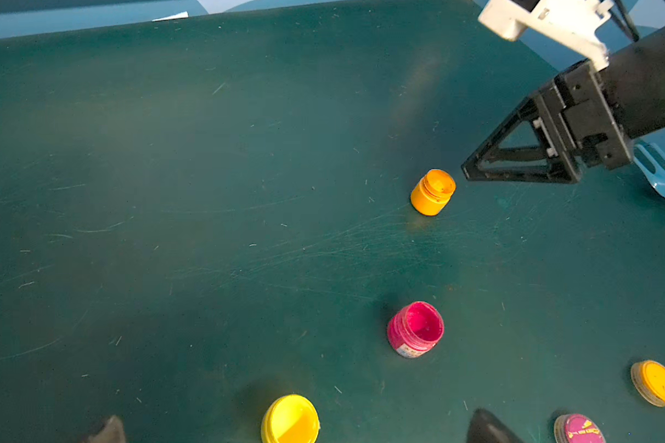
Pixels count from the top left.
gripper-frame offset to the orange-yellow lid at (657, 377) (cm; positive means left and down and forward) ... (-31.1, 17.1, 15.8)
